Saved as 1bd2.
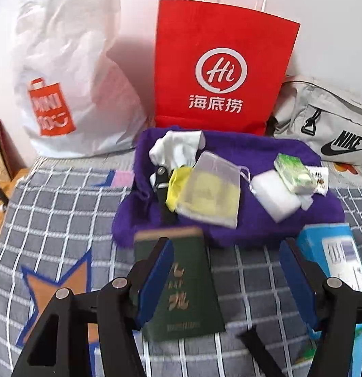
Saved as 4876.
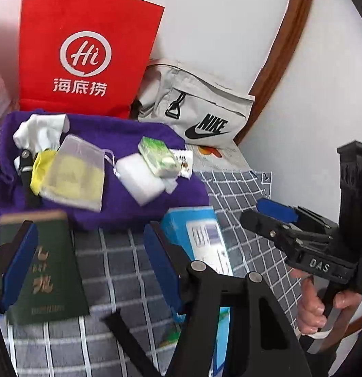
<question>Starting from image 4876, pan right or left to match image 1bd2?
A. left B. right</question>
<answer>A</answer>
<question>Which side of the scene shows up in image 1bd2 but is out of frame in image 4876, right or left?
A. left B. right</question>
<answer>A</answer>
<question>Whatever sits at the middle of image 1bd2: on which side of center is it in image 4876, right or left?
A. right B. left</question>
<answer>B</answer>
